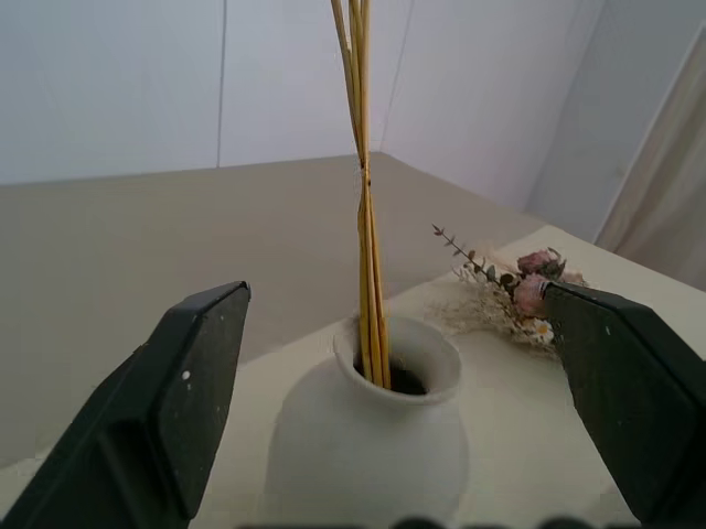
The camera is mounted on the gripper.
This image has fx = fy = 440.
- From where this photo was taken, how far away is the point at (146, 137)?
a. 291 mm
b. 592 mm
- b.
- Which is farther out, the point at (201, 154) or the point at (163, 32)?
a. the point at (163, 32)
b. the point at (201, 154)
- b.
- Which is farther out, the point at (430, 500) or the point at (21, 85)?
a. the point at (430, 500)
b. the point at (21, 85)
- b.
